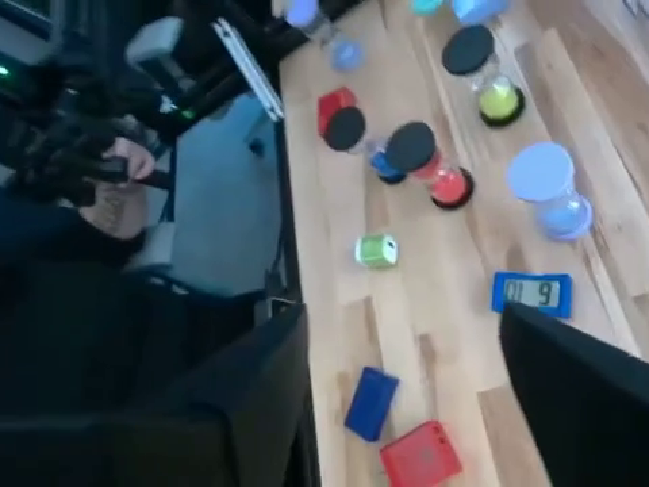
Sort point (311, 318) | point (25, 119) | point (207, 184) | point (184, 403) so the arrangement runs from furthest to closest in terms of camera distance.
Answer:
point (207, 184) → point (25, 119) → point (311, 318) → point (184, 403)

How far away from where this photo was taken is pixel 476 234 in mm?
411

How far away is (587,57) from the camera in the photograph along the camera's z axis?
0.387m

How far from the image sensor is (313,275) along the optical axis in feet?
1.745

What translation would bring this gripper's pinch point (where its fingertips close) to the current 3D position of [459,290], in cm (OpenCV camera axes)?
(10.6, 2.6, 29.9)

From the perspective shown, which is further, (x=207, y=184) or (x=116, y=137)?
(x=207, y=184)

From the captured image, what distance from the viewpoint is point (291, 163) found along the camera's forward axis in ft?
2.027

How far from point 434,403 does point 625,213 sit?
0.232 meters

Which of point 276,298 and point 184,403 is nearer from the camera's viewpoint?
point 184,403

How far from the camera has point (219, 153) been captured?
226.0 centimetres

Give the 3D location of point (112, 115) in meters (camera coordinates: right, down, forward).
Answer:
(-0.335, -0.204, 0.733)

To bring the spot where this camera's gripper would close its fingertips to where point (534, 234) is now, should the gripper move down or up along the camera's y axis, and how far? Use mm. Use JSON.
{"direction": "up", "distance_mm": 26}

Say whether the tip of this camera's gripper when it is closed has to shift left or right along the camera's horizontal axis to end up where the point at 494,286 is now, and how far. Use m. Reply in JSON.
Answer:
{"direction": "right", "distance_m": 0.127}

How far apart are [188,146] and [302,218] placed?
2.108m

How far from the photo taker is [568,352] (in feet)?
0.240

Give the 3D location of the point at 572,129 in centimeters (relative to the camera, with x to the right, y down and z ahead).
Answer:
(22.7, -10.5, 37.8)

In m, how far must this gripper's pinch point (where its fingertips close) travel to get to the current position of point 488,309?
0.306

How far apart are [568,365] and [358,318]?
402mm

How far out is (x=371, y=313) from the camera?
462 mm

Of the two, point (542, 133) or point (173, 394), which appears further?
point (542, 133)

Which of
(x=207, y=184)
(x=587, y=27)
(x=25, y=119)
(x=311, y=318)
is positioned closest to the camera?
(x=587, y=27)

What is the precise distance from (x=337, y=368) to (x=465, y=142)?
0.276 m

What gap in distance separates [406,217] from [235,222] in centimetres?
161.5

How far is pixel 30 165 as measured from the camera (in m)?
0.665

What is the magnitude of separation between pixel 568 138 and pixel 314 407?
0.372 m

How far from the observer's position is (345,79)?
596 millimetres

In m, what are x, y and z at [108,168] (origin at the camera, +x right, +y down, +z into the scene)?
(-0.326, -0.114, 0.700)
